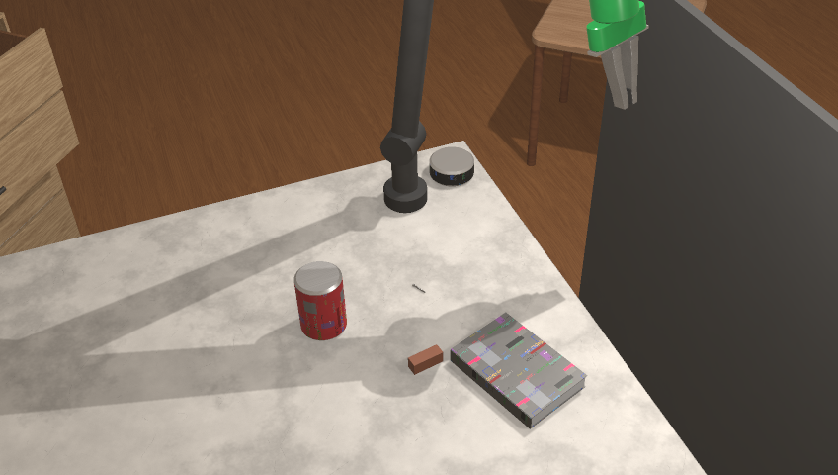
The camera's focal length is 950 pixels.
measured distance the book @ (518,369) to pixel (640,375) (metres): 0.83
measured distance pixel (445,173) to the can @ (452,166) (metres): 0.02
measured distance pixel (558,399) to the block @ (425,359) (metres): 0.21
